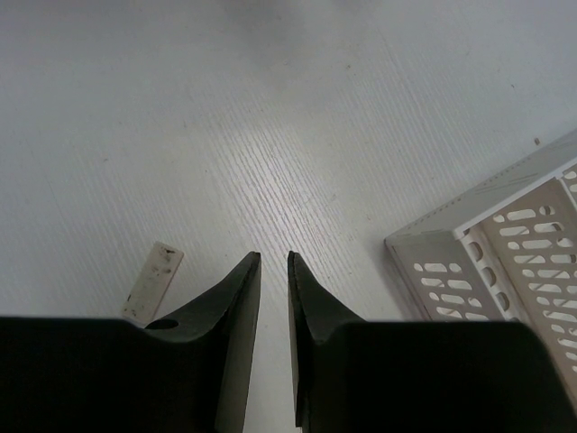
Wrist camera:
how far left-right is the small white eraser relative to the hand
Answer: 8.6 centimeters to the left
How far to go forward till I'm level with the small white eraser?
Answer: around 4.5 centimeters
